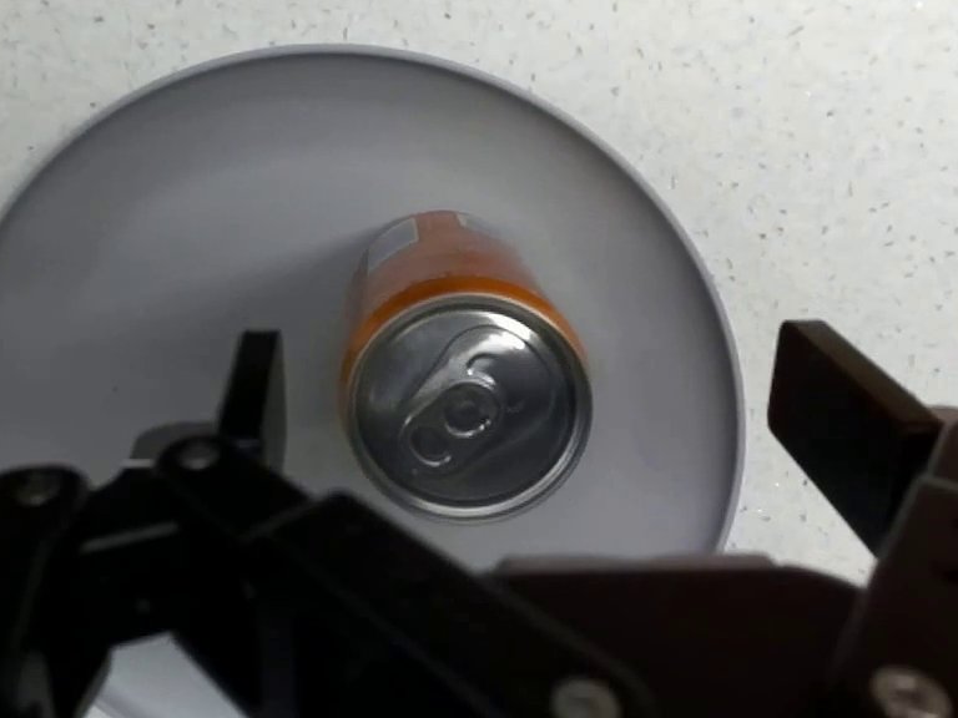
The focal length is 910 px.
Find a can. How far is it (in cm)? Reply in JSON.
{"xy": [468, 402], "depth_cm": 19.8}
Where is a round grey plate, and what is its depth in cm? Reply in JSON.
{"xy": [191, 223], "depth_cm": 29.9}
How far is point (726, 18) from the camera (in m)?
0.28
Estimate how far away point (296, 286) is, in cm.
30.2
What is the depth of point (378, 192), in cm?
29.3
